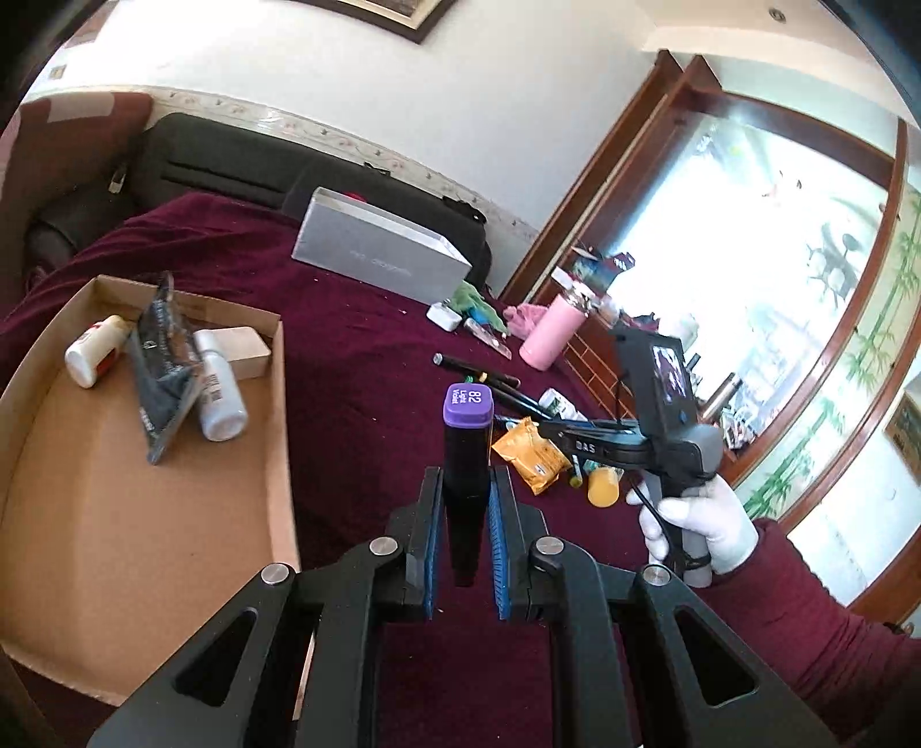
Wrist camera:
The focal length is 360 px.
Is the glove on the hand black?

No, the glove is white.

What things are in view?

Marker, boxes, bottles, packets, pens, sofa, gripper, gloved hand

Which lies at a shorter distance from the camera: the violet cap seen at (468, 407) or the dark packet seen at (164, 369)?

The violet cap

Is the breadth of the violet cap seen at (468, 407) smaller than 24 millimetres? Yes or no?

Yes

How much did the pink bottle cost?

Can't tell from the photo

